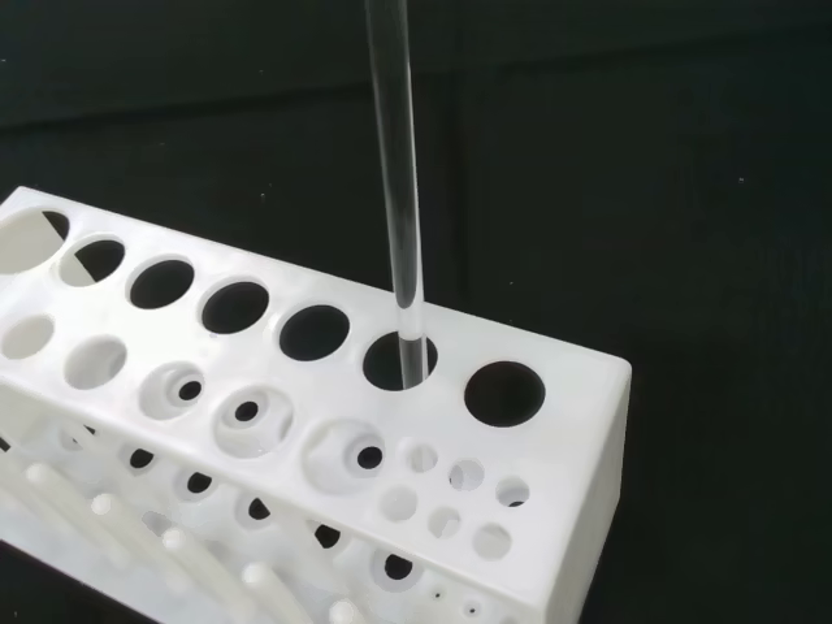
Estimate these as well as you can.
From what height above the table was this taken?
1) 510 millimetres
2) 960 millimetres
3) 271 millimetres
3) 271 millimetres
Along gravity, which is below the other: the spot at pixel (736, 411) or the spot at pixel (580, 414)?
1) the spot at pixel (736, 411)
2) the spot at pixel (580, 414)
1) the spot at pixel (736, 411)
